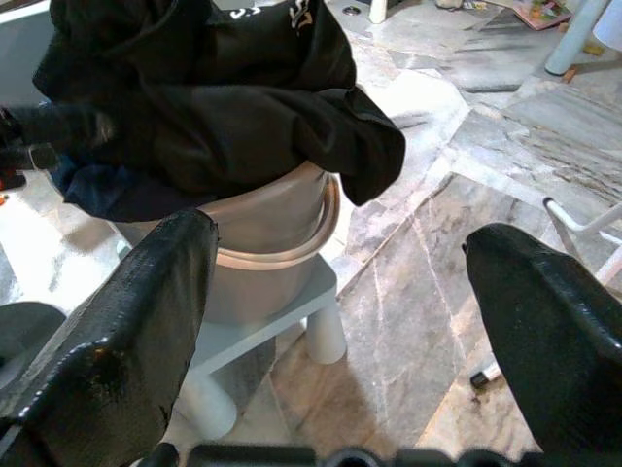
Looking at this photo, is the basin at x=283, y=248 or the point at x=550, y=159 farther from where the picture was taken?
The point at x=550, y=159
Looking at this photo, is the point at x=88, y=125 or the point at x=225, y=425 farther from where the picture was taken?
The point at x=225, y=425
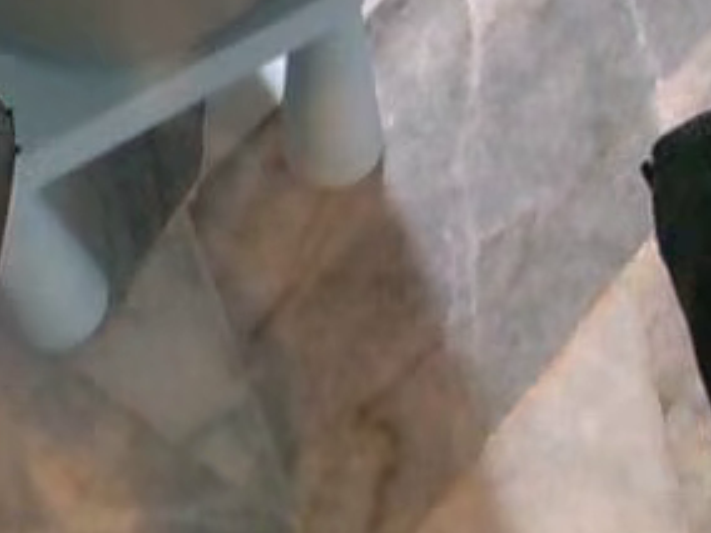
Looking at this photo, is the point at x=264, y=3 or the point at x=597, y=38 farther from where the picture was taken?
The point at x=597, y=38
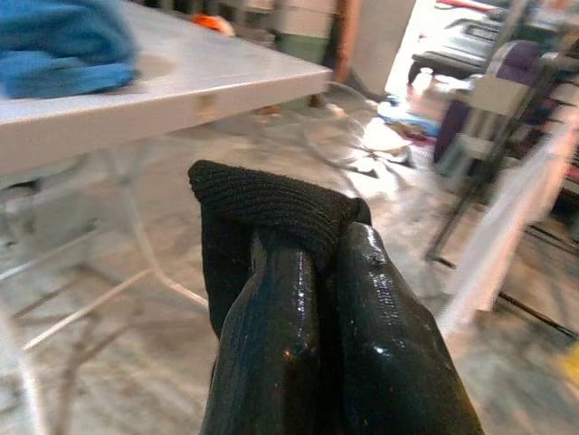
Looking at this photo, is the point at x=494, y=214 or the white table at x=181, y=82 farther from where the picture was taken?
The point at x=494, y=214
